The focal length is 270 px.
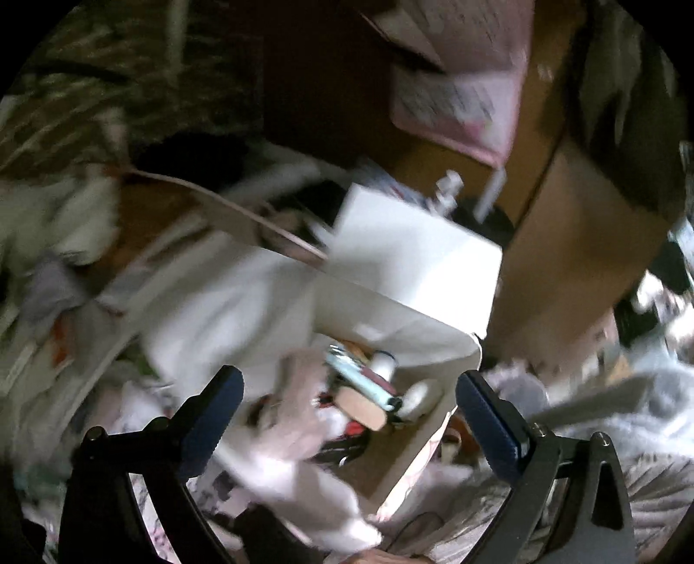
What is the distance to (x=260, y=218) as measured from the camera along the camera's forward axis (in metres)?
0.29

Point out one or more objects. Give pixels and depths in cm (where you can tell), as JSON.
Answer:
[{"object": "white soft toy", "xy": [419, 393]}, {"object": "grey blanket", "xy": [629, 412]}, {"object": "light blue tube", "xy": [360, 382], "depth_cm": 22.6}, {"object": "open white box", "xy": [391, 321], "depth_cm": 23.3}]

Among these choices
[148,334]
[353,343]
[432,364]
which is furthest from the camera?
[353,343]

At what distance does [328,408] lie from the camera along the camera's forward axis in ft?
0.70

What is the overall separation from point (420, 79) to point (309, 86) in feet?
0.88

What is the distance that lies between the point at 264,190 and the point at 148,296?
0.818ft

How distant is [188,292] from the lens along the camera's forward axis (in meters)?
0.21

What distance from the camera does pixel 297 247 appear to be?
30.1cm

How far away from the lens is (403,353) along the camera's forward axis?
0.27 metres

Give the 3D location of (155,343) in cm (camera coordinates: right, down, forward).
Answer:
(-16.2, 4.0, 18.1)

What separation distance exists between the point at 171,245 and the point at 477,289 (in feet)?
1.00

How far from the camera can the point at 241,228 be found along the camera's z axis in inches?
12.33

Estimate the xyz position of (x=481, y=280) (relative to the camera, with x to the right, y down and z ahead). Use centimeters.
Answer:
(10.4, -1.1, 18.7)

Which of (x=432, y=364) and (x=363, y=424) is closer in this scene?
(x=363, y=424)

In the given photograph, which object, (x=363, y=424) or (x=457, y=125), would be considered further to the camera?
(x=457, y=125)

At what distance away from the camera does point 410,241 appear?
19.0cm

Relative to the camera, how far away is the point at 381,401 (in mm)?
223

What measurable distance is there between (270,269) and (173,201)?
0.17 meters
